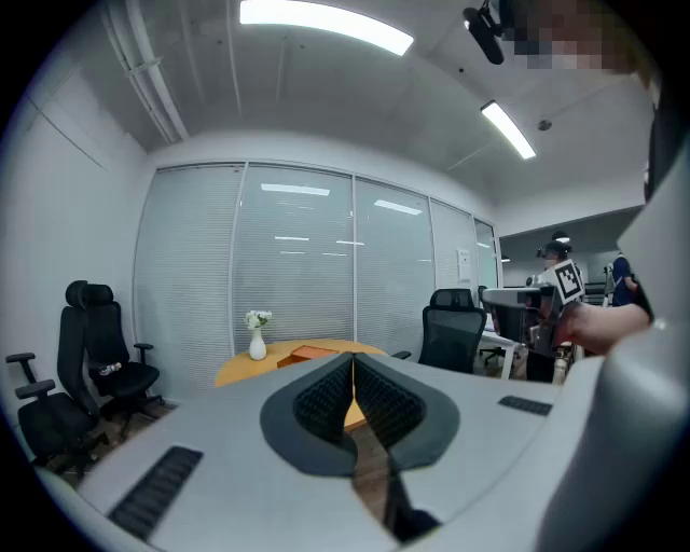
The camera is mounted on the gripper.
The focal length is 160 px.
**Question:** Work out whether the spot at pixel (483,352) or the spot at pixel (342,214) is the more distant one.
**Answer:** the spot at pixel (483,352)

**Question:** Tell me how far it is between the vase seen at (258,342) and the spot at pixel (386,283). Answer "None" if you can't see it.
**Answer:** roughly 128 cm

